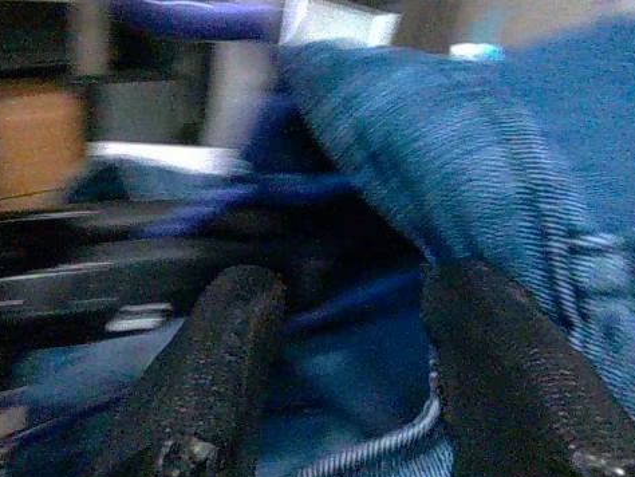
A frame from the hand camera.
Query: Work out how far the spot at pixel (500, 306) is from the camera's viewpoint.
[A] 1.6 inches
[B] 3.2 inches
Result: [B]
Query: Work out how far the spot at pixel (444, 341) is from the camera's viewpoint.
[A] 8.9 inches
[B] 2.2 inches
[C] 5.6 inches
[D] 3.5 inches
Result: [D]
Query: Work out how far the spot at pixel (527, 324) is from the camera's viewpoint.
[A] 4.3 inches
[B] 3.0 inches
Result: [B]
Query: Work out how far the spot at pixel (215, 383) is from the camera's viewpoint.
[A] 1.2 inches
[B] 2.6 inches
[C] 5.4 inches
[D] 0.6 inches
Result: [B]
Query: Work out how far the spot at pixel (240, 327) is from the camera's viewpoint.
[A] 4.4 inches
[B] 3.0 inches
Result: [B]
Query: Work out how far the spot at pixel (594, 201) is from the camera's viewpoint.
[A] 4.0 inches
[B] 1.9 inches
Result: [A]
